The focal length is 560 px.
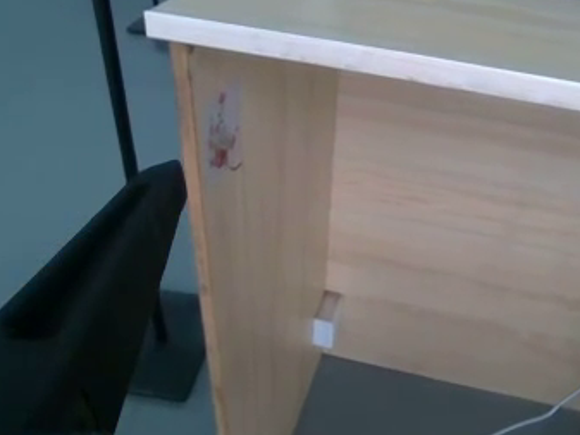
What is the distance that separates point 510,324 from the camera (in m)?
1.05

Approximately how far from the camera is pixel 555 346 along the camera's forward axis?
1.05 metres

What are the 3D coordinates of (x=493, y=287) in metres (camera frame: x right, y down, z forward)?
(0.378, 0.134, 1.012)

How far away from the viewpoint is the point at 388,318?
1.15m

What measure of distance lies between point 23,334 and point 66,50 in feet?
8.07

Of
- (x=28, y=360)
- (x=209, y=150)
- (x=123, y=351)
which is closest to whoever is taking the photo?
(x=28, y=360)

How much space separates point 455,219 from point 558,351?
382 mm

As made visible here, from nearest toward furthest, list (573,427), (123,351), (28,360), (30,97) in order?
(28,360) < (123,351) < (573,427) < (30,97)

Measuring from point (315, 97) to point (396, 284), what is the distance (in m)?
0.47

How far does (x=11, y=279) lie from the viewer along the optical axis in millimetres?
1504

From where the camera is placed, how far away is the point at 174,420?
1.16 m

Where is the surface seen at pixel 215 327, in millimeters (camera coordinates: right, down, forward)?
(-86, 129, 672)

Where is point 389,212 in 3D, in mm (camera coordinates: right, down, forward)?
(175, -8, 979)

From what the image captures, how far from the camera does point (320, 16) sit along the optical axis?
399 millimetres

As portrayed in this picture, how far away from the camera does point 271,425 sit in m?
0.99

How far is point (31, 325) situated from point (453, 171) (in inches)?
33.84

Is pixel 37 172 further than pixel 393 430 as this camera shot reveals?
Yes

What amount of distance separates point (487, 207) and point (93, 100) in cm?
159.0

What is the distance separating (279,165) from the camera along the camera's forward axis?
0.71m

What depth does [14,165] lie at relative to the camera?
1838 millimetres

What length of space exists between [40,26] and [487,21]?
2.47m

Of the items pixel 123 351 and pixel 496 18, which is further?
pixel 496 18

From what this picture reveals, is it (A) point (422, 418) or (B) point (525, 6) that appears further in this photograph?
(A) point (422, 418)
